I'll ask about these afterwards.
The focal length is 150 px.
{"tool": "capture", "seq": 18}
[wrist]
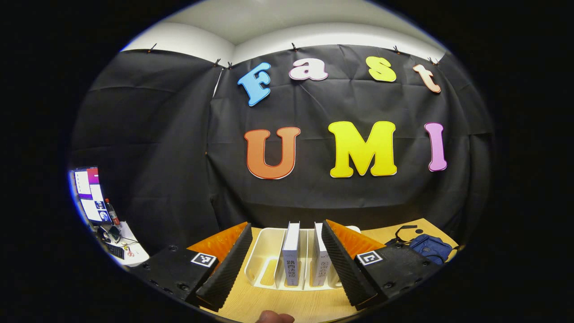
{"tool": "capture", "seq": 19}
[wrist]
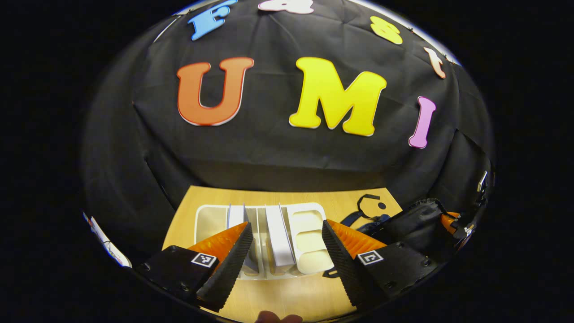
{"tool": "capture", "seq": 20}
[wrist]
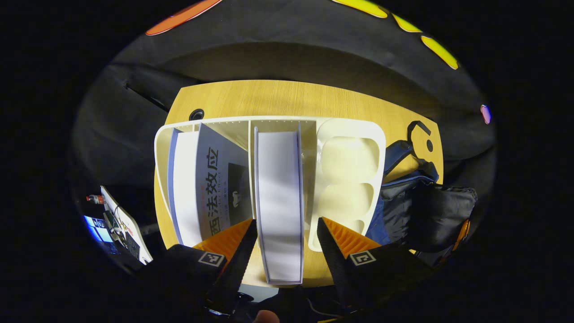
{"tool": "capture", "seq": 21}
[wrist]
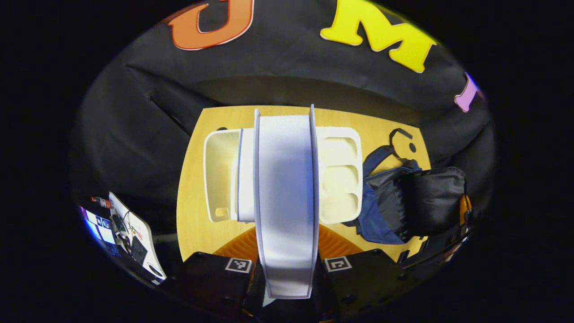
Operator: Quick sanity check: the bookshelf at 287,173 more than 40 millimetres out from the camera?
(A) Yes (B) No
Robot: A
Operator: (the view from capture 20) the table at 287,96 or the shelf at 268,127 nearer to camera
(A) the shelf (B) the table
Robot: A
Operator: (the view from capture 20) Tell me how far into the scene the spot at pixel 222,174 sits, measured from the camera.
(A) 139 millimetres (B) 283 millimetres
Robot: A
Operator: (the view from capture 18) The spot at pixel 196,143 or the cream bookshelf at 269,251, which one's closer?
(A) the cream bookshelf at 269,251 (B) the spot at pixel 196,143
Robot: A
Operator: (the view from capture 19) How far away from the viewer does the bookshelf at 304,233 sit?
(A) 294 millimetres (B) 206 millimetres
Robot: A
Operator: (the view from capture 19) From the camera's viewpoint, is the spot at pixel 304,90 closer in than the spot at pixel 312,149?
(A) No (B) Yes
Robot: B
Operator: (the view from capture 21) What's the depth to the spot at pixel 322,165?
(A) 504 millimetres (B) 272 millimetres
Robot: B
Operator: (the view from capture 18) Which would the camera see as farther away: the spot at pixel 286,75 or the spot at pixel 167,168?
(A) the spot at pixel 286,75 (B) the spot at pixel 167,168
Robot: A
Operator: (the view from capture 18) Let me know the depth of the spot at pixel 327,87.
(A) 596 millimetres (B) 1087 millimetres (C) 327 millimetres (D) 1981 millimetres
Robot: A
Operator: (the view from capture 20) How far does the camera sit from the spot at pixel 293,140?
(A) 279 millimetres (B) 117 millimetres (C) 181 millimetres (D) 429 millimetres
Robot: B
